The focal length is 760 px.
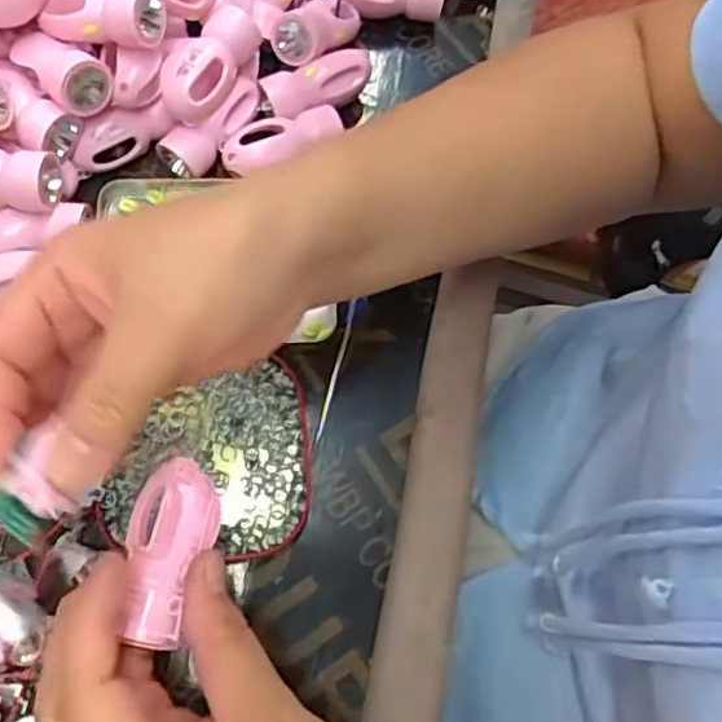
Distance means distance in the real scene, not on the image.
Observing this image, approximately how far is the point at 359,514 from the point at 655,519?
0.14 meters

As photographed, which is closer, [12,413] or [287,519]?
[12,413]

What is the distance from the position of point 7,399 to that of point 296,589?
0.17 m

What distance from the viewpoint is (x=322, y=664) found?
35.6 cm

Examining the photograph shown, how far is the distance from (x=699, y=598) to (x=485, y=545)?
16.7 centimetres

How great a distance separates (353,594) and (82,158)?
0.26 meters

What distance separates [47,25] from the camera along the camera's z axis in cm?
36.3

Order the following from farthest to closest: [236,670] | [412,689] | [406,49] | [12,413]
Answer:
[406,49] → [412,689] → [236,670] → [12,413]

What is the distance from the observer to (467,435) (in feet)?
1.27

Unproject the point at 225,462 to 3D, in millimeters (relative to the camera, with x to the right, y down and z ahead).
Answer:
(-66, 48, 373)

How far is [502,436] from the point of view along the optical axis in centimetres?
45.1

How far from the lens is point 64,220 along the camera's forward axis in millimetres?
378

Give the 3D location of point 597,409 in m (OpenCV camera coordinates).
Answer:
(0.119, 0.023, 0.409)

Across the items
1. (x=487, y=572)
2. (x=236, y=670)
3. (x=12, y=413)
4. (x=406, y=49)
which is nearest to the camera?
(x=12, y=413)

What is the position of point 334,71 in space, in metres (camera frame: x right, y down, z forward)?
(-0.015, -0.165, 0.417)

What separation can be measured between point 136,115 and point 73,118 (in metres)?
0.04

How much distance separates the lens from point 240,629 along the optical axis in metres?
0.27

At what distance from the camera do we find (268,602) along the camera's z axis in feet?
1.18

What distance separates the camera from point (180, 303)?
0.753 ft

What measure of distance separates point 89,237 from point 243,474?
0.527 ft

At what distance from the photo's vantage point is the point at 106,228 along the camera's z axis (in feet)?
0.83

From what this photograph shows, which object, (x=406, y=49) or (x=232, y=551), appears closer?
(x=232, y=551)

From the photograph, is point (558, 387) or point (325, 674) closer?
point (325, 674)
